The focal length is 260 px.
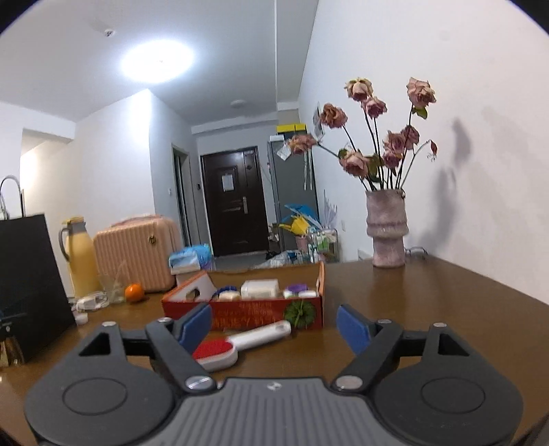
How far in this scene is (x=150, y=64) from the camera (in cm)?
199.9

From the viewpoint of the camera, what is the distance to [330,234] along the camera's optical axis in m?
2.27

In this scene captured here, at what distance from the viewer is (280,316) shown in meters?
0.44

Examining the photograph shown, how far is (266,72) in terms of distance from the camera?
2.79m

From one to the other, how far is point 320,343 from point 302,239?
8.244ft

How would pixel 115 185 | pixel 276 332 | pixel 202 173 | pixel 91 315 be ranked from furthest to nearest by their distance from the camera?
1. pixel 202 173
2. pixel 115 185
3. pixel 91 315
4. pixel 276 332

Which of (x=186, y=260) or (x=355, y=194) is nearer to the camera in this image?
(x=186, y=260)

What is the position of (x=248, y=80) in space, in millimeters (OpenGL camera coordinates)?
(-369, 2291, -2953)

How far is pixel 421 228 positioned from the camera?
2.807ft

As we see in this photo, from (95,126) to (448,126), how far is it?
3868mm

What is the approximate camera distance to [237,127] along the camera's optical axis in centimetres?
472.1

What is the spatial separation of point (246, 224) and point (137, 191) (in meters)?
2.59

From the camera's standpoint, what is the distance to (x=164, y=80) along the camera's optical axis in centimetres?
246.1

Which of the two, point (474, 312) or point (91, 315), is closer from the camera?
point (474, 312)

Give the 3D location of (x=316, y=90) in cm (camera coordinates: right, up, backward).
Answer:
(40.5, 156.0, -217.9)

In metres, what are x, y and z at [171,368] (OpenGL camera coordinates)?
(-0.029, -0.033, -0.060)

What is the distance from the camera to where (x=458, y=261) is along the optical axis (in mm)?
633

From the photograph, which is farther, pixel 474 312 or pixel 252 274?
pixel 252 274

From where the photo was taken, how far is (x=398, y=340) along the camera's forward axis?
77 millimetres

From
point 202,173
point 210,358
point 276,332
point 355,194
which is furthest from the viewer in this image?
point 202,173

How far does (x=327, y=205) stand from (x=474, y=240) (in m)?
2.16

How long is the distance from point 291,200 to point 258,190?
6.047ft

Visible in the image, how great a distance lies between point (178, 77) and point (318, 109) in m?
1.80
